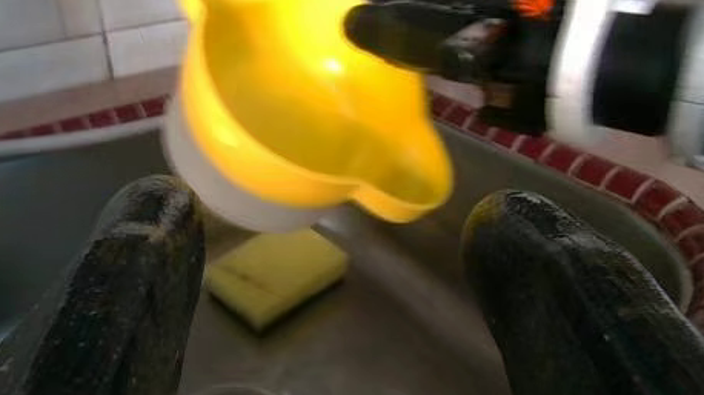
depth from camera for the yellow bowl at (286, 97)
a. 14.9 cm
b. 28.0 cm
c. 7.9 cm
b
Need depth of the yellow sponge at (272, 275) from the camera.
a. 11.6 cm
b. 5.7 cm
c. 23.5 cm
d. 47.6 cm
d
